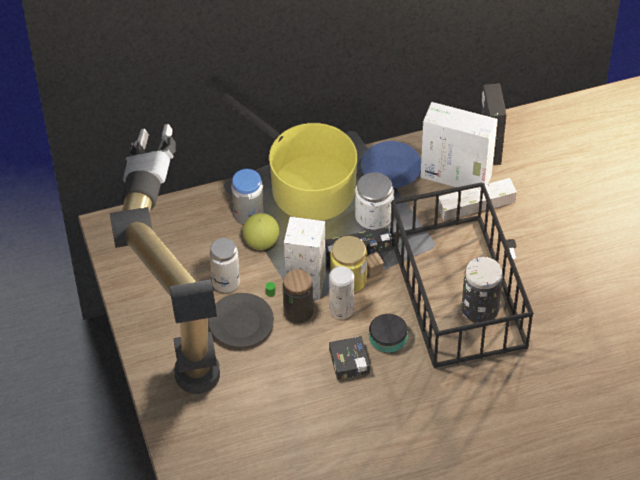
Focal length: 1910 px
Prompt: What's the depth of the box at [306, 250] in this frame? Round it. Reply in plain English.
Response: The camera is separated from the box at [306, 250] by 4.1 m.

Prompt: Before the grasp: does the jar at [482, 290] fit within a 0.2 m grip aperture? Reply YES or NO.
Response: YES

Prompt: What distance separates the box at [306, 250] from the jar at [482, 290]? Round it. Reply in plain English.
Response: From the box at [306, 250] to the jar at [482, 290] it is 0.4 m.

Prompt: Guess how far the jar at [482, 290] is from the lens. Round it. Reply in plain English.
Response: The jar at [482, 290] is at a depth of 4.1 m.

